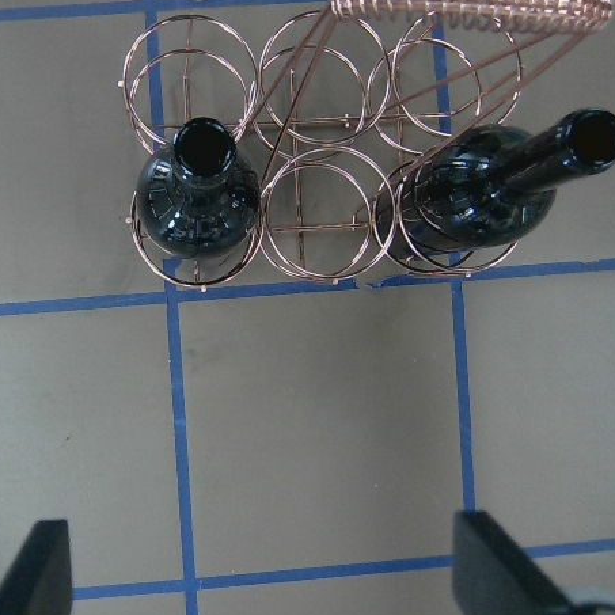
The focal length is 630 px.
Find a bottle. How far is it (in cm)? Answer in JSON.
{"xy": [200, 160], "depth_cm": 25.9}
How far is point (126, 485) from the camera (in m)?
0.515
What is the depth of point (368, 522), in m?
0.523
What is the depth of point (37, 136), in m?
0.509
